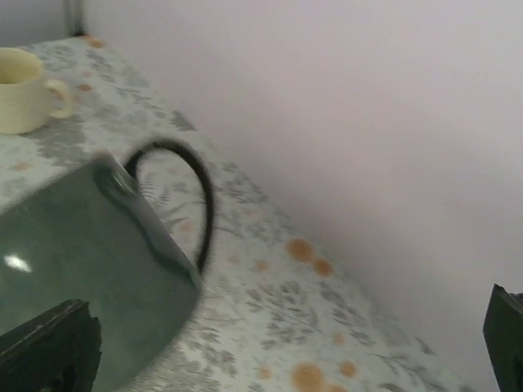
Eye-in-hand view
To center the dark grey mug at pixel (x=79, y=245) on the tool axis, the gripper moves 86 mm left and 25 mm down.
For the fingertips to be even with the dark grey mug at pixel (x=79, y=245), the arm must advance 62 mm.
